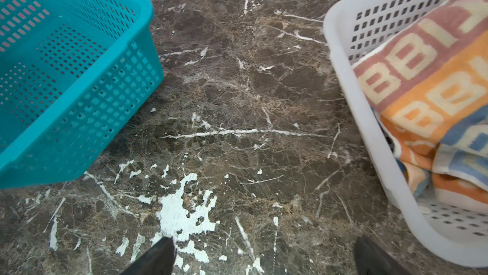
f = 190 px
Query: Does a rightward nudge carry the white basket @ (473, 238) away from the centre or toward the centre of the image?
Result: away from the centre
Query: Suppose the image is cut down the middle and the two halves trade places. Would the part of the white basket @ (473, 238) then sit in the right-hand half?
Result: no
